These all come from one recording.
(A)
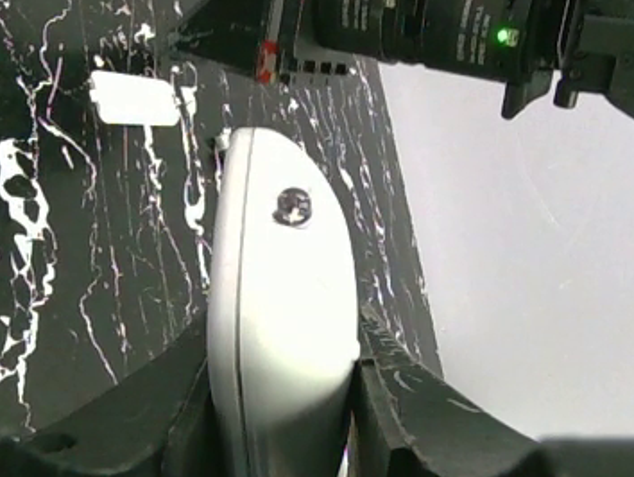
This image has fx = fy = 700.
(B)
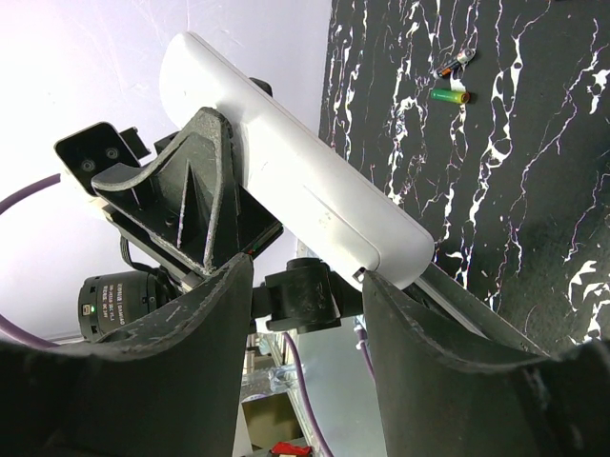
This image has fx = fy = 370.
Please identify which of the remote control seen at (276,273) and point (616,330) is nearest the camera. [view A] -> The remote control seen at (276,273) is nearer the lens.
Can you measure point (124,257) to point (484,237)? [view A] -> Roughly 57.6cm.
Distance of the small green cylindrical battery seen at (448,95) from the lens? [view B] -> The small green cylindrical battery seen at (448,95) sits about 34.9cm away.
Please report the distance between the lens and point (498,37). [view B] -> Looks like 30.2cm.
